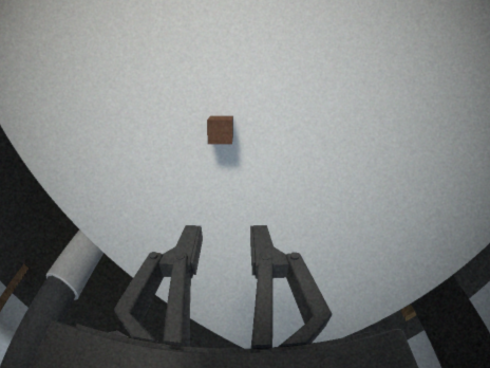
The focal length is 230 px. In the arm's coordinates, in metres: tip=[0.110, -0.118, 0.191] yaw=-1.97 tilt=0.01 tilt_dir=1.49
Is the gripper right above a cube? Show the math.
Cube: at (220, 130)
Going straight down, the gripper lands at: (232, 161)
Error right in the picture ≈ -0.009 m
Error up in the picture ≈ 0.040 m
Picture right, in the arm's axes = (cos(yaw), sin(yaw)) = (cos(-1.97), sin(-1.97)) = (-0.389, -0.921)
Picture up, in the arm's axes = (-sin(yaw), cos(yaw)) = (0.921, -0.389)
Move = error right × picture right + error up × picture up = -0.009 × (-0.389, -0.921) + 0.040 × (0.921, -0.389) = (0.040, -0.007) m
Target = tip + move = (0.110, -0.118) + (0.040, -0.007) = (0.150, -0.125) m
Distance to move = √(0.040² + (-0.007)²) = 0.041 m
Lined up (within 0.02 m)? 0.041 ≥ 0.02, so no
